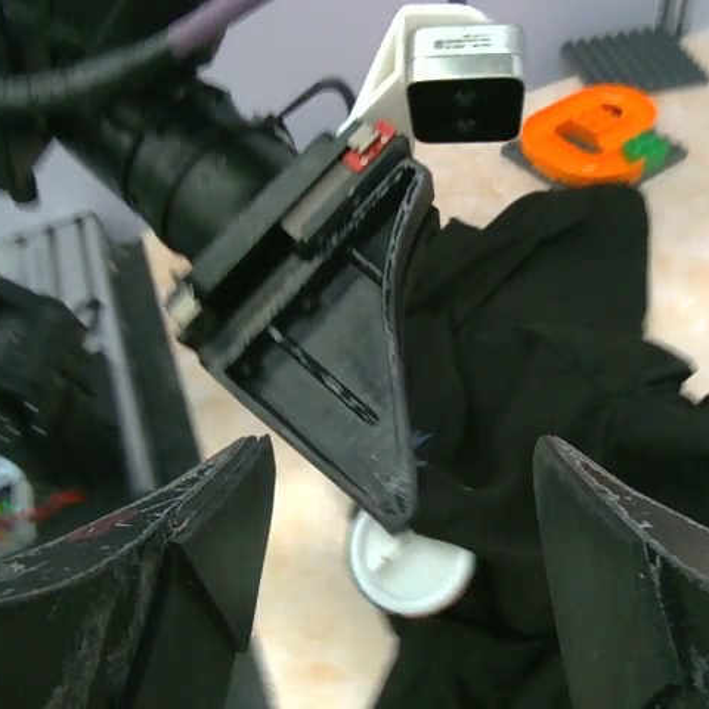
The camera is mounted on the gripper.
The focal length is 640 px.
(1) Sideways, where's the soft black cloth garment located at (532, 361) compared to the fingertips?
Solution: Right 8.5 cm.
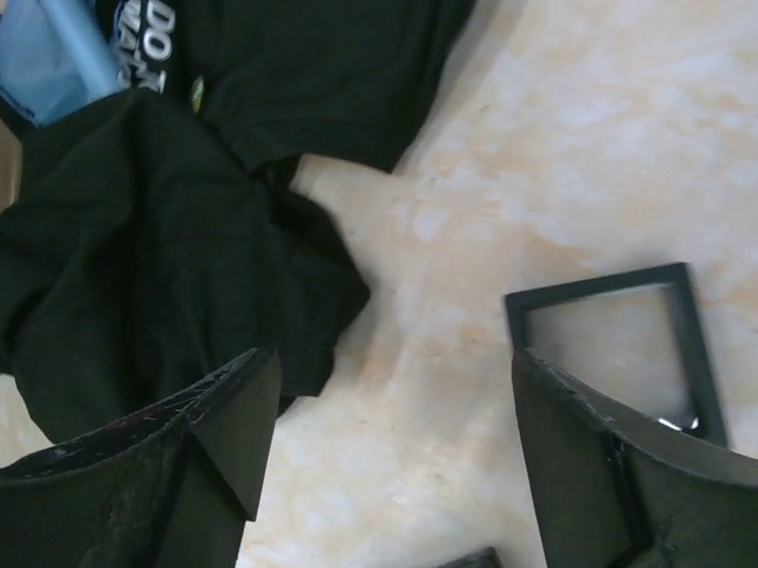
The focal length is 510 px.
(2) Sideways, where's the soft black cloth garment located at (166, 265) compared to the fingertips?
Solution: Left 10.8 cm.
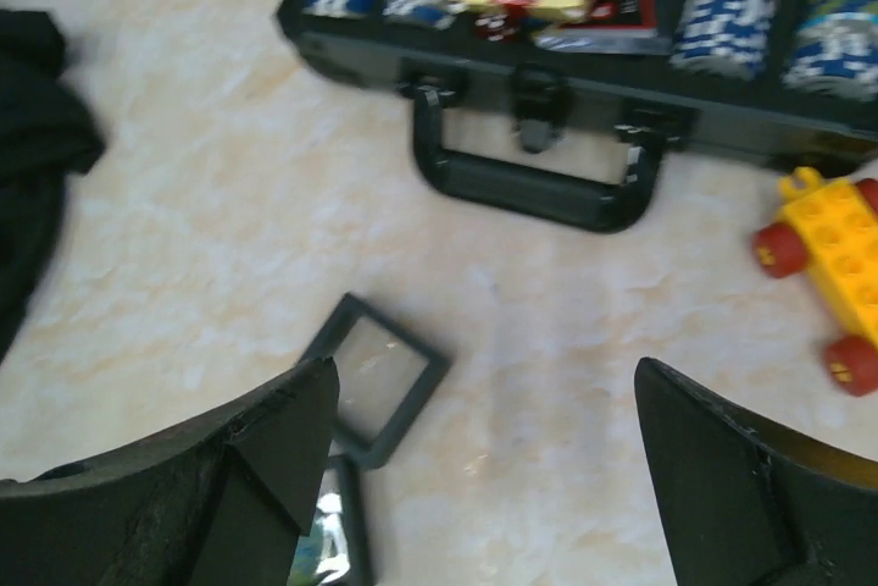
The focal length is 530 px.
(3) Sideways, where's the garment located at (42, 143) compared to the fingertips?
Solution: Left 29.8 cm.
